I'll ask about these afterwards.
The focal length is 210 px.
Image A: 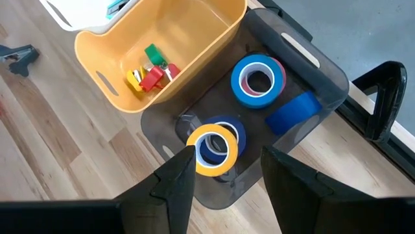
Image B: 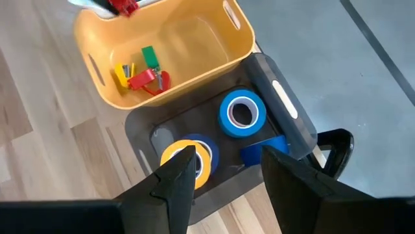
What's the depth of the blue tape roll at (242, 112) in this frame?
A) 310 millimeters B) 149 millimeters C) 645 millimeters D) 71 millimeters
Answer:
A
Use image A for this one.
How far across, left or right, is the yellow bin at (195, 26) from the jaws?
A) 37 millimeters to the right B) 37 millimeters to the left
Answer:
B
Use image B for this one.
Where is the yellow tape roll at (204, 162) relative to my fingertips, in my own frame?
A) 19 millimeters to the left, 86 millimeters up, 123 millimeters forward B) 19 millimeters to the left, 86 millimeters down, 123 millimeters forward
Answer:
B
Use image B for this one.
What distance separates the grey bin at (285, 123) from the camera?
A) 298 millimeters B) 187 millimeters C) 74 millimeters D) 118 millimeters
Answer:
A
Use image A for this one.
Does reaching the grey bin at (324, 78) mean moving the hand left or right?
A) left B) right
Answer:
B
